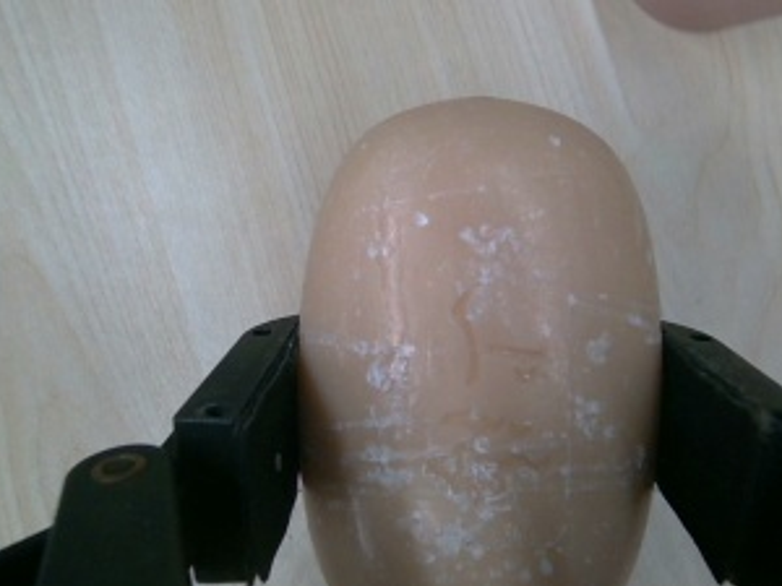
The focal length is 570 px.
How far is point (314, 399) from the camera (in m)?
0.078
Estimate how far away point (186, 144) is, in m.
0.143
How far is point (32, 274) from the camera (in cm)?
14.0
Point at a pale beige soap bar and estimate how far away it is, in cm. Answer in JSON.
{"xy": [480, 373], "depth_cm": 6.9}
